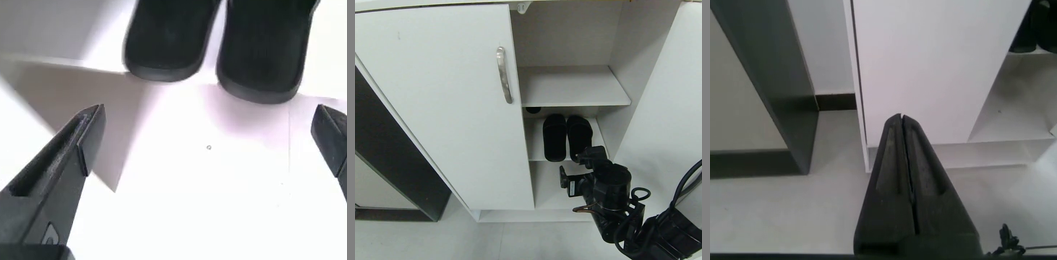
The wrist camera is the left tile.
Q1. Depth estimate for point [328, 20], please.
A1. 268 mm

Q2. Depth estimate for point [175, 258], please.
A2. 378 mm

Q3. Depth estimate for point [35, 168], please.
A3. 87 mm

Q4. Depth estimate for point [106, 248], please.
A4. 397 mm

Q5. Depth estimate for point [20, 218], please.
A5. 71 mm

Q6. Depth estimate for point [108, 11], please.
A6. 300 mm

